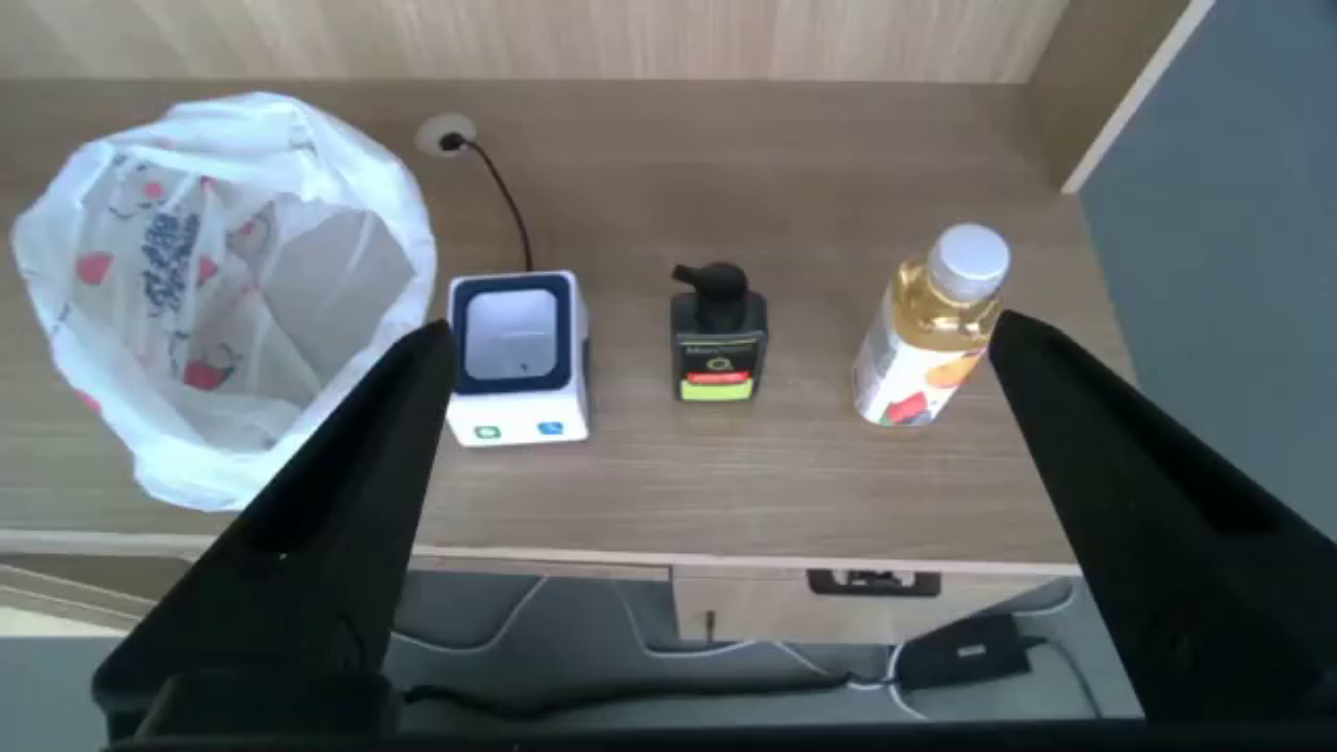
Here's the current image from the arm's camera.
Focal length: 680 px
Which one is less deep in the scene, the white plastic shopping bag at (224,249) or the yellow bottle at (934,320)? The yellow bottle is nearer.
